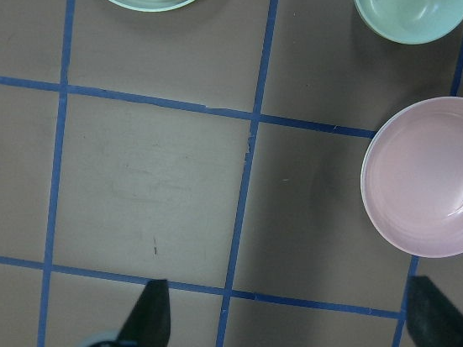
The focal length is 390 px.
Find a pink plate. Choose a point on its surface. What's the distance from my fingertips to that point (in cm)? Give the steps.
Where the fingertips would meet: at (285, 286), depth ≈ 16.0 cm
Pink plate: at (442, 175), depth ≈ 50.0 cm
Ahead = object depth − fingertip depth = 50.0 − 16.0 = 34.0 cm
Right of the fingertips ≈ 22.8 cm
Down from the fingertips ≈ -1.9 cm
Distance = √(ahead² + right² + down²) = √(34.0² + 22.8² + (-1.9)²) = 41.0 cm
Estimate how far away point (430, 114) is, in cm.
48.1
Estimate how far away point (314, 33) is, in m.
0.479
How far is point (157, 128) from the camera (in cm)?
49.3
